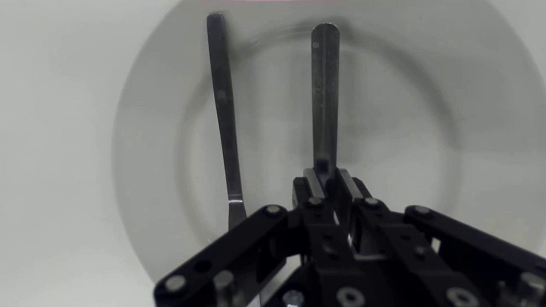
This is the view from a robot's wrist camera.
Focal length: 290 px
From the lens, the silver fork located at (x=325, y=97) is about 0.164 m away.
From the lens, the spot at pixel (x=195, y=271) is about 0.086 m away.
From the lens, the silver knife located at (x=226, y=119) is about 0.178 m away.
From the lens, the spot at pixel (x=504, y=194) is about 0.158 m away.
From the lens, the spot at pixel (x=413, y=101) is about 0.174 m away.
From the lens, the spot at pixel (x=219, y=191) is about 0.203 m away.
